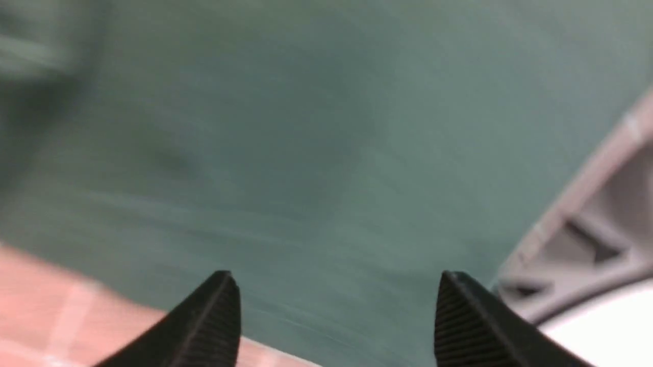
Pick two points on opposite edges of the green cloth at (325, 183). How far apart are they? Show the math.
True size ~ 18.6 cm
Opposite edges: (19, 183), (564, 183)
Size in pixels = 564 - 19 = 545 px
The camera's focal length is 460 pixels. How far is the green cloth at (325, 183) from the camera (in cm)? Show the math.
Depth = focal length * true size / size in pixels = 460 * 18.6 / 545 = 15.7 cm
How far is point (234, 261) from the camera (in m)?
0.170
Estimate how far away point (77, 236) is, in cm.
16.4
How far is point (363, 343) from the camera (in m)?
0.186
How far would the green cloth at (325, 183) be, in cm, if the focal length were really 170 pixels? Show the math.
Depth = focal length * true size / size in pixels = 170 * 18.6 / 545 = 5.8 cm
